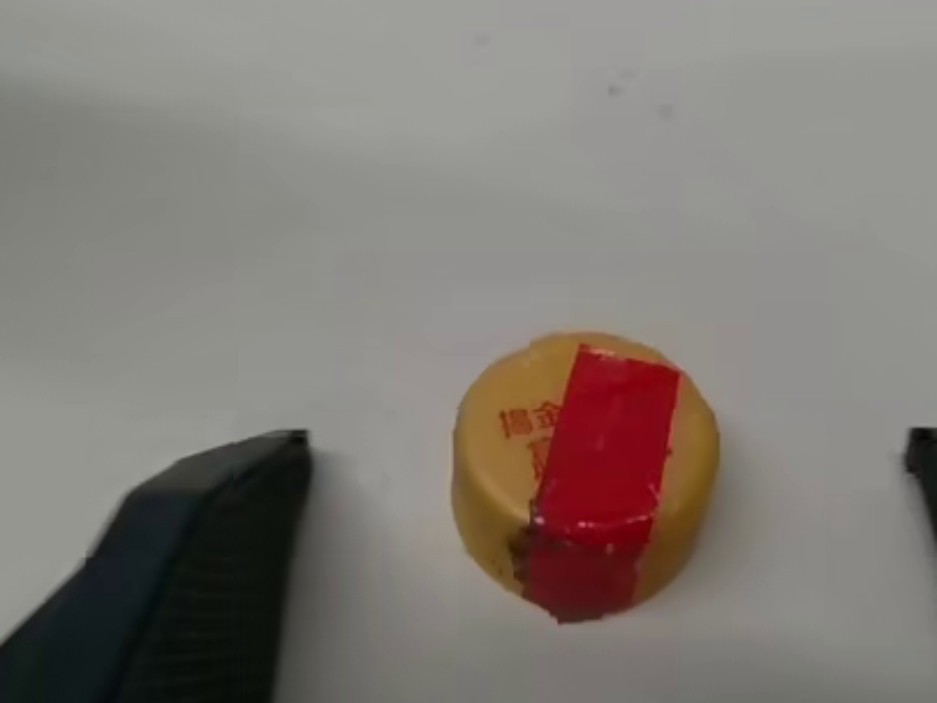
* **measured depth of the yellow cap (mm):** 92
* **the yellow cap_width (mm):** 26
